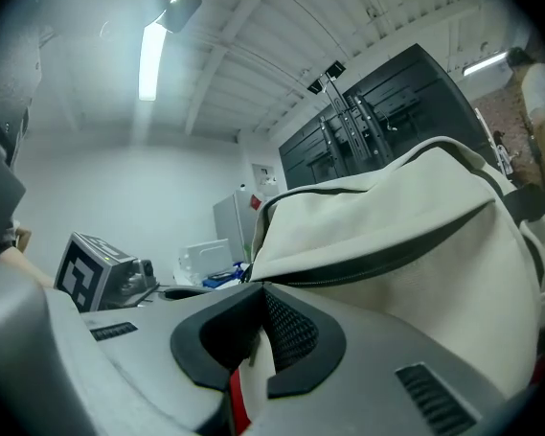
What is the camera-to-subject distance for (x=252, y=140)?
2542 mm

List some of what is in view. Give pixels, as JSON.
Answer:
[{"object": "zipper", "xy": [390, 252]}]

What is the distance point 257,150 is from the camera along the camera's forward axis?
254.7 cm

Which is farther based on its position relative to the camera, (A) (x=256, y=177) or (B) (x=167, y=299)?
(A) (x=256, y=177)

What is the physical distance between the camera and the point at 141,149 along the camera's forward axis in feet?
4.794

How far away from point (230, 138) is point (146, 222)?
6.599ft

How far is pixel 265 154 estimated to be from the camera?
2654 millimetres

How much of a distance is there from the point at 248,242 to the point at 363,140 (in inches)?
53.82

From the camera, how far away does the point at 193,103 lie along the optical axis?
143.7 centimetres

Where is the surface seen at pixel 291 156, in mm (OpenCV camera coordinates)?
(154, -482, 1079)

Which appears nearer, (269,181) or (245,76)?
(245,76)

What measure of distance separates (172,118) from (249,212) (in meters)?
1.943

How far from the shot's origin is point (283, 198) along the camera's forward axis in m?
0.212

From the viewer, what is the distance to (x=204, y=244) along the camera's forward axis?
36.77 inches

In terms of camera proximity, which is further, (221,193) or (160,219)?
(221,193)

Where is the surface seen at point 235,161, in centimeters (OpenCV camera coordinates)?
(-65.4, -99.3, 238.0)

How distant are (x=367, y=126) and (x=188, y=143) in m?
2.386

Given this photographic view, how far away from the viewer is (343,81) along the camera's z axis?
4.958 feet
